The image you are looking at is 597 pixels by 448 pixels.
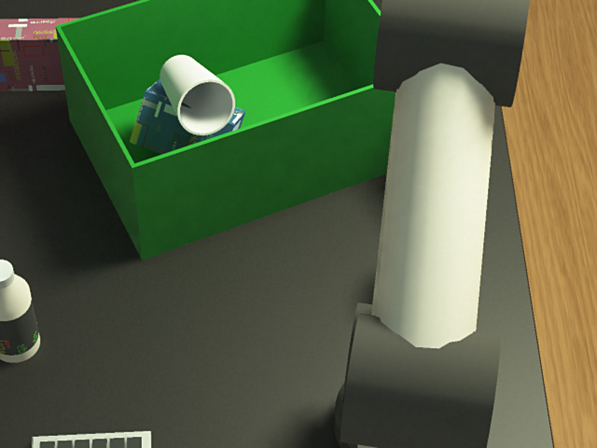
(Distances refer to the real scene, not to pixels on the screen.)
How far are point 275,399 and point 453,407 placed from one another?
0.523 m

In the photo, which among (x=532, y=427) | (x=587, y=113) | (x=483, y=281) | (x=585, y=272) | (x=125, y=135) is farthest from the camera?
(x=587, y=113)

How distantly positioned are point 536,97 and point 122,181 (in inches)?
67.18

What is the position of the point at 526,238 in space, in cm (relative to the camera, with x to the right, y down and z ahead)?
(47.5, 3.0, 291.8)

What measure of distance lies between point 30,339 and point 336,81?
0.579 m

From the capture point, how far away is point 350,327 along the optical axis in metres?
1.661

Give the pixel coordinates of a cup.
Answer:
[201, 99]

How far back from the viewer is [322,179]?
1.765 m

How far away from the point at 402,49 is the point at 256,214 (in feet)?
2.152

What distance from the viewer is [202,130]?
169.3cm

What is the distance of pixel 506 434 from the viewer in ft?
5.157

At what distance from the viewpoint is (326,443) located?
1.560 m

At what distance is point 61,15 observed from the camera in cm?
199.7

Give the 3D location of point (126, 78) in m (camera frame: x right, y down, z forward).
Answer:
(-0.228, -0.192, 1.850)

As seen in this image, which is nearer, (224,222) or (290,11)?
(224,222)

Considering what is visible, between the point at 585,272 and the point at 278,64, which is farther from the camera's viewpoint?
the point at 585,272

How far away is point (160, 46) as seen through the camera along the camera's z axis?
183.5 centimetres

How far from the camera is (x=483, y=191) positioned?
3.745ft
